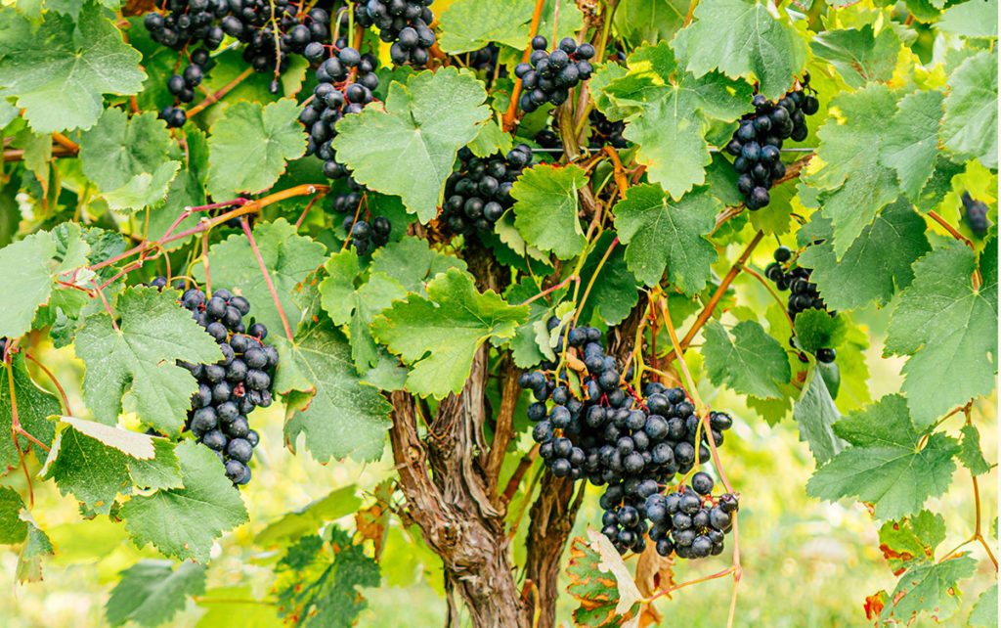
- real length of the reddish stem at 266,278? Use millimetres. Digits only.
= 81
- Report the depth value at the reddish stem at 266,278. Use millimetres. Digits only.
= 751
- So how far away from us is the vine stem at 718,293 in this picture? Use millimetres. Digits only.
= 861
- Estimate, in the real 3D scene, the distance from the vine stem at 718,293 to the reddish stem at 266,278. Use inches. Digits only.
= 12.4
